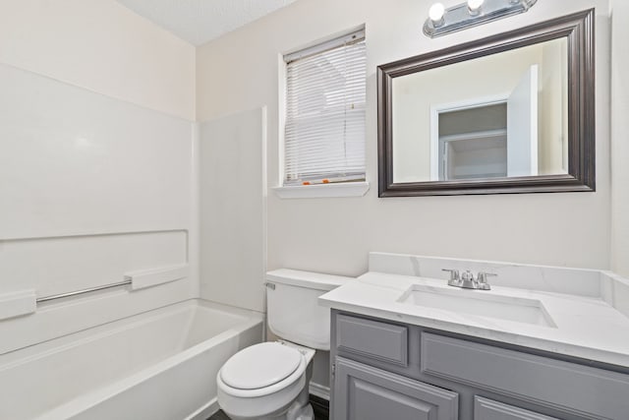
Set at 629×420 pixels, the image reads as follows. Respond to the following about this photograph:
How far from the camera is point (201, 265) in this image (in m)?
2.34

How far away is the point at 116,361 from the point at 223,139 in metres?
1.61

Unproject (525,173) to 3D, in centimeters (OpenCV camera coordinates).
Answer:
(90, -15, 125)

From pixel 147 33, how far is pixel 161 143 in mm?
762

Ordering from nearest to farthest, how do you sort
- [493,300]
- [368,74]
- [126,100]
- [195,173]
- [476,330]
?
[476,330] < [493,300] < [368,74] < [126,100] < [195,173]

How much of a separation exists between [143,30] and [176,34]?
0.79 ft

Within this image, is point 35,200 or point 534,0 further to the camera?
point 35,200

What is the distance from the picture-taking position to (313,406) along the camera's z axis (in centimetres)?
172

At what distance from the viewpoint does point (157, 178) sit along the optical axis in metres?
2.12

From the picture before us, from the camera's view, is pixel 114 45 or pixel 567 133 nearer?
pixel 567 133

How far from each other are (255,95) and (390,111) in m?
1.02

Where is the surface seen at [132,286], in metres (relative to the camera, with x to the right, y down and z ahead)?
(-1.19, 0.50, 1.93)

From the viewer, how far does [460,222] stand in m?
1.40

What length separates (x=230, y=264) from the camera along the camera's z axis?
2182 millimetres

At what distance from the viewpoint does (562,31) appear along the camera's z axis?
1.18m

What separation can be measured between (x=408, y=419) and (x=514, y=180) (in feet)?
3.36

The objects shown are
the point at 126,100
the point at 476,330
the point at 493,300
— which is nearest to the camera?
the point at 476,330

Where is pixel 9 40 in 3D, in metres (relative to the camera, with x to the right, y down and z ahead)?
(-1.54, -0.85, 1.49)

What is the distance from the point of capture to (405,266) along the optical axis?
4.91 feet

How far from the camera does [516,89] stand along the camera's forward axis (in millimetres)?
1278

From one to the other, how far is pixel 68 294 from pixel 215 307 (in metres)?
0.89

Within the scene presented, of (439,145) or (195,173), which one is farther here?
(195,173)

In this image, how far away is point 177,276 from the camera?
7.27ft
